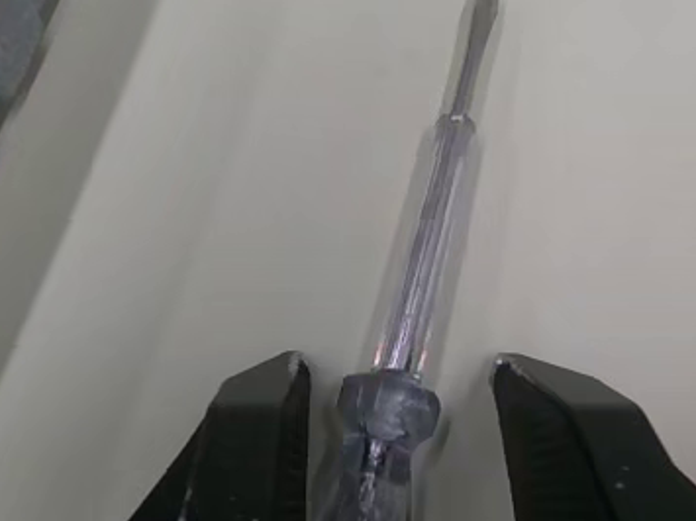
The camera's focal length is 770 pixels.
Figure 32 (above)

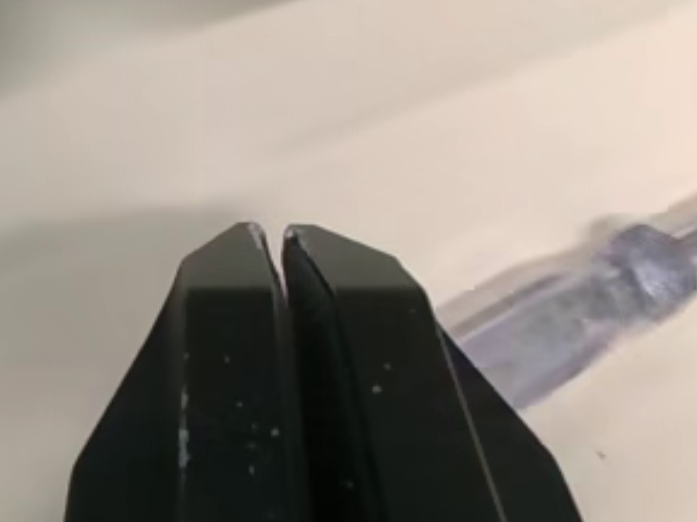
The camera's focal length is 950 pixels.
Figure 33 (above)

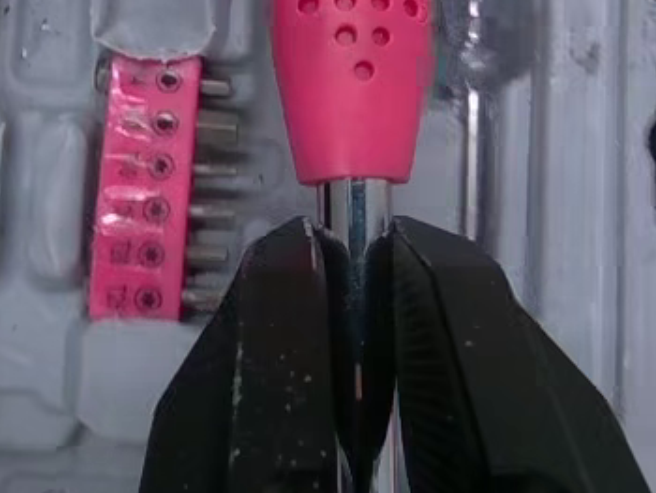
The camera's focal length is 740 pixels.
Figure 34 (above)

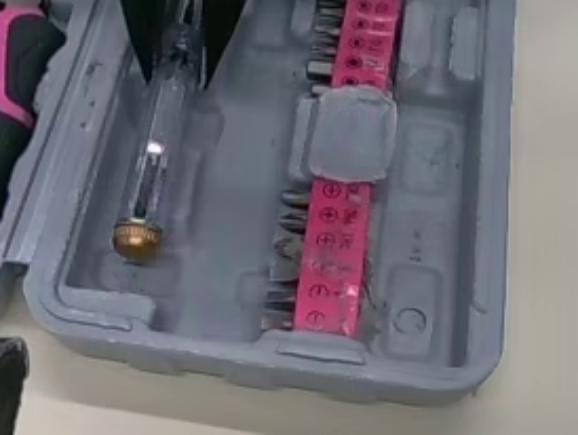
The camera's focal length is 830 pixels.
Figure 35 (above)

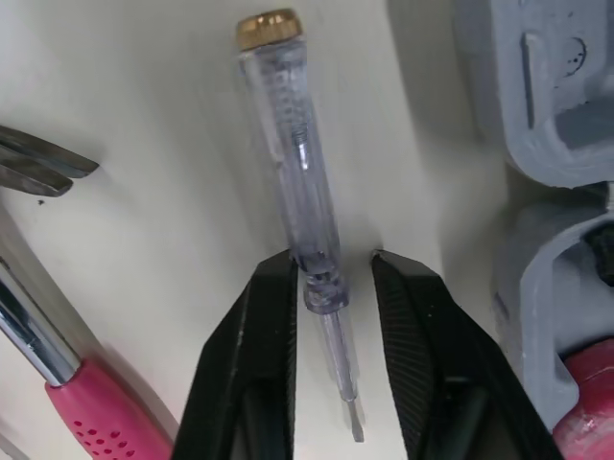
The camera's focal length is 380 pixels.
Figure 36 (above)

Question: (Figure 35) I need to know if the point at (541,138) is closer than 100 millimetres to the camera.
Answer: no

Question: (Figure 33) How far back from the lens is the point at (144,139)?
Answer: 106 millimetres

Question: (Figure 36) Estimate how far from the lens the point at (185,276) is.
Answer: 97 millimetres

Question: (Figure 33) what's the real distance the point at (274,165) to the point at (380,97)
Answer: 17 millimetres

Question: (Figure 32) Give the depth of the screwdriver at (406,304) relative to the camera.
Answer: 103 millimetres

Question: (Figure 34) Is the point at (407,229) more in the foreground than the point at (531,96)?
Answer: yes

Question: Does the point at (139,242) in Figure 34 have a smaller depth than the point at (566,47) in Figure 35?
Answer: yes

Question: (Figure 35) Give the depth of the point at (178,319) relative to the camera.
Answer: 215 millimetres

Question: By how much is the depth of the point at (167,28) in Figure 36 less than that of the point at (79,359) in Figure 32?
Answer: 27 millimetres

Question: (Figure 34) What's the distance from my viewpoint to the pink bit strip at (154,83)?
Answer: 125 millimetres

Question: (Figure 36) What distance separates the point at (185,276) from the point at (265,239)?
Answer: 24 millimetres

